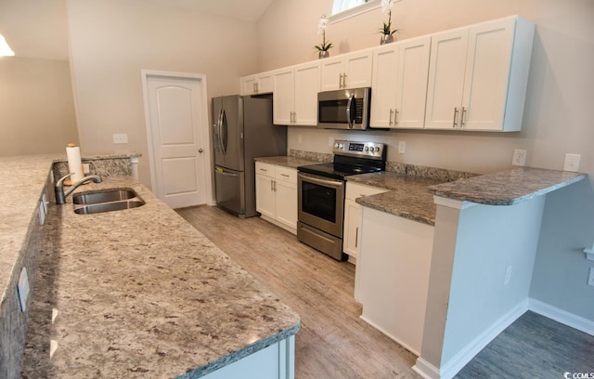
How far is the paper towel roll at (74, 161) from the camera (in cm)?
245.9
